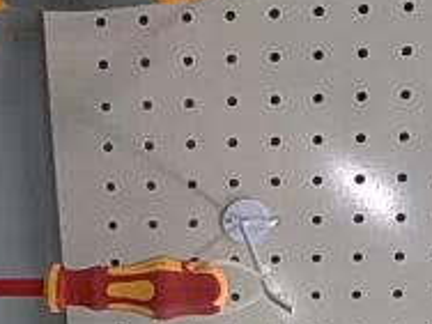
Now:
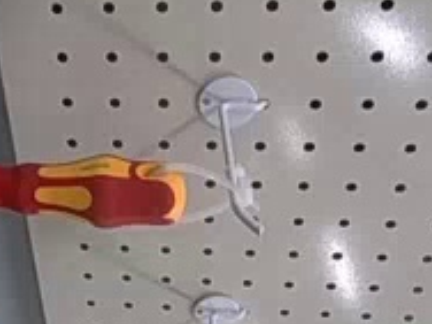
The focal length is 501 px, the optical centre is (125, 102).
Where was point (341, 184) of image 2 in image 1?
[347, 292]
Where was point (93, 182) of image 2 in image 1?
[155, 276]
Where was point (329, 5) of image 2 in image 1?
[318, 140]
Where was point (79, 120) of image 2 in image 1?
[122, 241]
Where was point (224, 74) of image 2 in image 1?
[241, 197]
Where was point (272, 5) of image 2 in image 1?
[275, 141]
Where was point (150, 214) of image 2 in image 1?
[202, 302]
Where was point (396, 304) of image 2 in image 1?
out of view
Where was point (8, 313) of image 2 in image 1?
out of view
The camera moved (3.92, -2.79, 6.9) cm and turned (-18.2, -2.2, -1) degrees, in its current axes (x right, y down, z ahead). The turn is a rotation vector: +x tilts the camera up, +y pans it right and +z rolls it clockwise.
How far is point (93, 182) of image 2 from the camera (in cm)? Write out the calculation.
In image 1: (155, 276)
Lens distortion: small
Corrected for the turn = (155, 276) rotated by (18.2, 2.2, 1) degrees = (171, 111)
Disparity in x = 171 - 93 = 78 px
Pixels from centre = 171 - 125 = 46 px
Depth = (focal length * move right - pixels from centre * move ahead) / disparity = (501 * 3.92 - 46 * 6.9) / 78 = (1963.92 - 317.4) / 78 = 1646.52 / 78 = 21.1 cm
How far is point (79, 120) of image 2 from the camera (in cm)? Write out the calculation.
In image 1: (122, 241)
Lens distortion: small
Corrected for the turn = (122, 241) rotated by (18.2, 2.2, 1) degrees = (140, 79)
Disparity in x = 140 - 79 = 61 px
Pixels from centre = 140 - 125 = 15 px
Depth = (focal length * move right - pixels from centre * move ahead) / disparity = (501 * 3.92 - 15 * 6.9) / 61 = (1963.92 - 103.5) / 61 = 1860.42 / 61 = 30.5 cm
